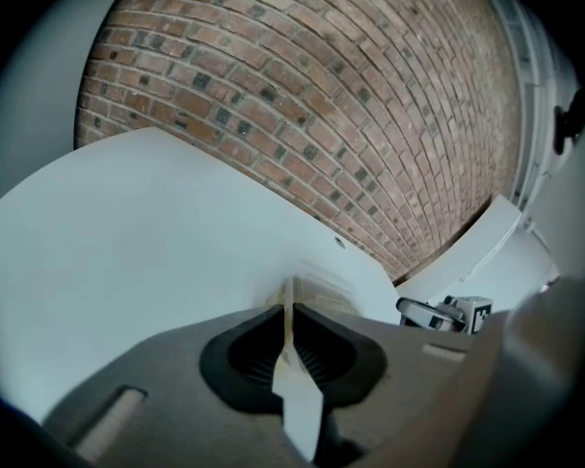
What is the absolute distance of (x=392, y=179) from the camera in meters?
0.49

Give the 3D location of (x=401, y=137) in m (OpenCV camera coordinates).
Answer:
(0.377, -0.337, 0.383)

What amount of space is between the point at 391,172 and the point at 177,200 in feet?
2.15

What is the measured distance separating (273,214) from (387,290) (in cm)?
63.9

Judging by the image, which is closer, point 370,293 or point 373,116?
point 373,116

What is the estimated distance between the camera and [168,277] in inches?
4.93

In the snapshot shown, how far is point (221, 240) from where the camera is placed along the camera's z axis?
210 mm

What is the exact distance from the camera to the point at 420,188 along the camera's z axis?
533 mm

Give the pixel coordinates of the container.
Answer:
[315,290]

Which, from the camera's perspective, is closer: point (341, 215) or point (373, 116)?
point (373, 116)

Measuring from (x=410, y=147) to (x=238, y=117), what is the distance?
583mm

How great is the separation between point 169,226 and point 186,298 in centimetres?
10.1

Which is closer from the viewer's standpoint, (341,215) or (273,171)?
(273,171)

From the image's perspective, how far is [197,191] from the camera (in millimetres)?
239

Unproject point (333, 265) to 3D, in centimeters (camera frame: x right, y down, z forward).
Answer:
(11.9, 8.9, 40.2)

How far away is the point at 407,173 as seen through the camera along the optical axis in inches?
18.91

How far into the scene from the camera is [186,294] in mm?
129

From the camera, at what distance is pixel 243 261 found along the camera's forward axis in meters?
0.21
